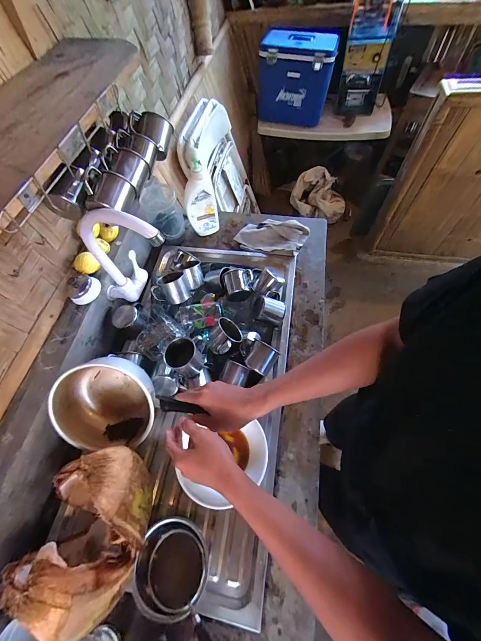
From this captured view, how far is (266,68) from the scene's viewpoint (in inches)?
53.38

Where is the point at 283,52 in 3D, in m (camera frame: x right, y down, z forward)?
(0.206, -1.303, 1.286)

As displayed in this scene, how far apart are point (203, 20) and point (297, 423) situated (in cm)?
170.3

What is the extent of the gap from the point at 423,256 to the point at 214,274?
1.537 meters

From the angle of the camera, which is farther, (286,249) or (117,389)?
(286,249)

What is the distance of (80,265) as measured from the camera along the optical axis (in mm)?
635

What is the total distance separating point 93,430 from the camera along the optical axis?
1.905 feet

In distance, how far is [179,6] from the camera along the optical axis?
3.403 feet

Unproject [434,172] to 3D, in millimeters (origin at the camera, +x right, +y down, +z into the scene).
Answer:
(879, -678, 1248)

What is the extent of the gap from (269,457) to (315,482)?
3.77 inches

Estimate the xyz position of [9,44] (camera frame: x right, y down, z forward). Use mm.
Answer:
(-432, -517, 486)

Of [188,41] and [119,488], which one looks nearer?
[119,488]

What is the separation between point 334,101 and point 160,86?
129.2 cm

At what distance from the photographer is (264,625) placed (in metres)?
0.458

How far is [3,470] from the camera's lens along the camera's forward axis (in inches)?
19.23

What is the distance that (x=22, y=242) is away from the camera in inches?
21.38

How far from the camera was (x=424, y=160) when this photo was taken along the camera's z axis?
1209 mm

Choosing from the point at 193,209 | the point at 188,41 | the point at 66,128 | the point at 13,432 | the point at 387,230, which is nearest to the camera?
the point at 66,128

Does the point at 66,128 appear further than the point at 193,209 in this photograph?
No

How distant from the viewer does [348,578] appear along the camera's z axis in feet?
1.079

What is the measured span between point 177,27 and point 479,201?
5.117 ft

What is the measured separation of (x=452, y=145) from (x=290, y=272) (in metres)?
1.025

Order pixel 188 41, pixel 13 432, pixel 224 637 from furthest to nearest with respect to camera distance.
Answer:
pixel 188 41 → pixel 13 432 → pixel 224 637
